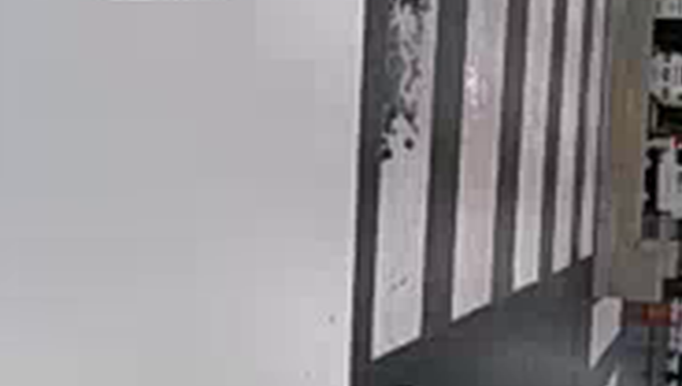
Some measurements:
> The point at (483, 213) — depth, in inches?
137.6 in
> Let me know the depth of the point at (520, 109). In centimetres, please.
395.3 cm
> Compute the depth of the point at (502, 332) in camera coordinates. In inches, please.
152.8 in
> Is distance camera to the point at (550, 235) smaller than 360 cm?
no
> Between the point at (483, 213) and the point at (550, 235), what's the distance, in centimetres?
140.7 cm
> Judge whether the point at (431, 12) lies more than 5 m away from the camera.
no
